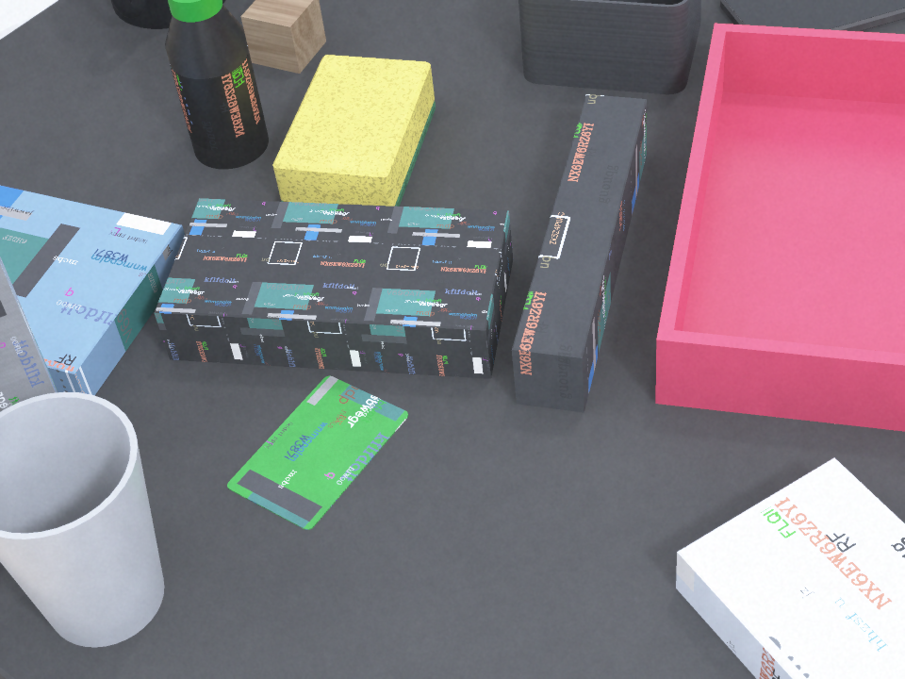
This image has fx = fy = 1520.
Question: how far away is the box at pixel column 339, row 287 from the camera in this shot
(Unit: centimetres) Tell me briefly.
Answer: Its depth is about 79.9 centimetres.

Question: The card at pixel column 318, row 452 is how far from the camera? (Unit: centimetres) Tell me briefly.
Answer: Approximately 77.3 centimetres.

Question: Is the cup at pixel column 58, row 485 less than 200 centimetres out from the lens? Return a boolean.
Answer: True

Question: How far into the scene is point column 640, row 110, counting from the camera? (Unit: centimetres) Tell me briefly.
Answer: I'd say 86.8 centimetres.

Question: Work out how far point column 37, row 323 is from the camera's viewpoint. (Unit: centimetres) Tell me briefly.
Answer: About 81.7 centimetres.

Question: Which one's nearer, point column 260, row 356 or point column 13, row 557? Tell me briefly.
Answer: It's point column 13, row 557.

